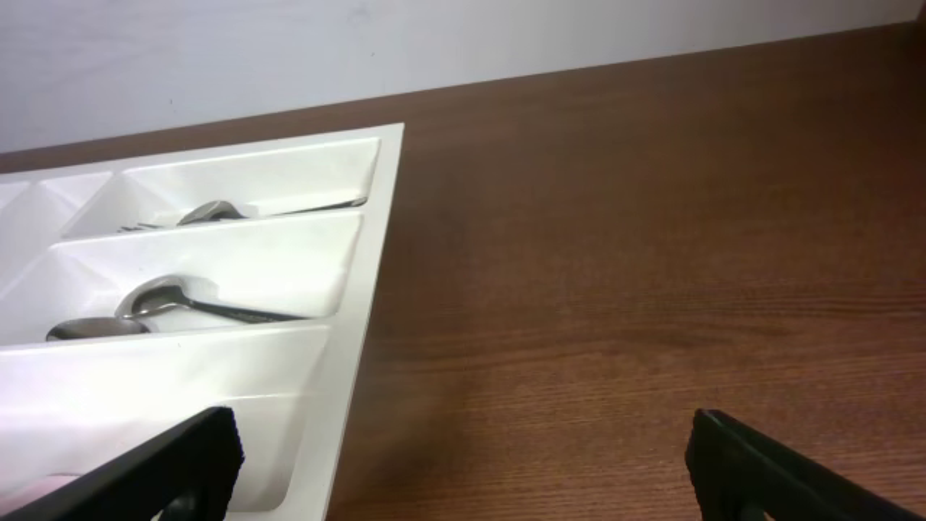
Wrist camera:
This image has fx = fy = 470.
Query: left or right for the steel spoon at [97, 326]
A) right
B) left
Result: B)
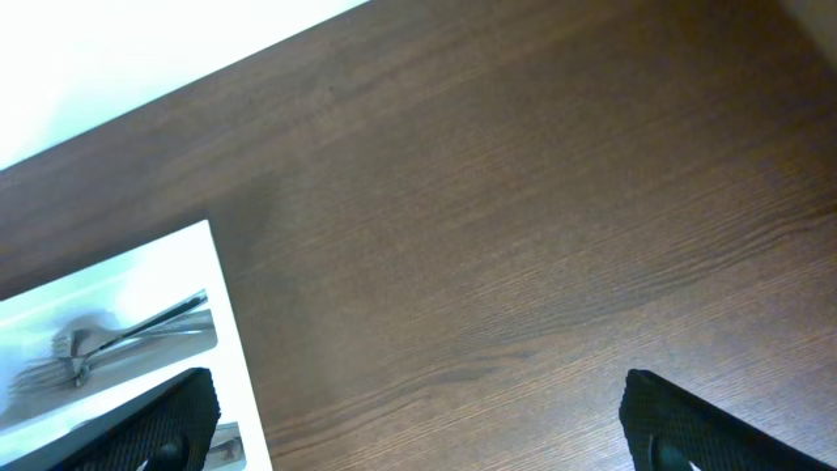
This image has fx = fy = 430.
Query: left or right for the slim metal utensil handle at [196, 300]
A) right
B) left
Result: B)
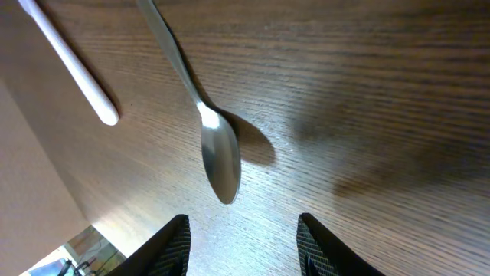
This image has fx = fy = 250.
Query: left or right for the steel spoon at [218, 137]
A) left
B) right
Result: A)
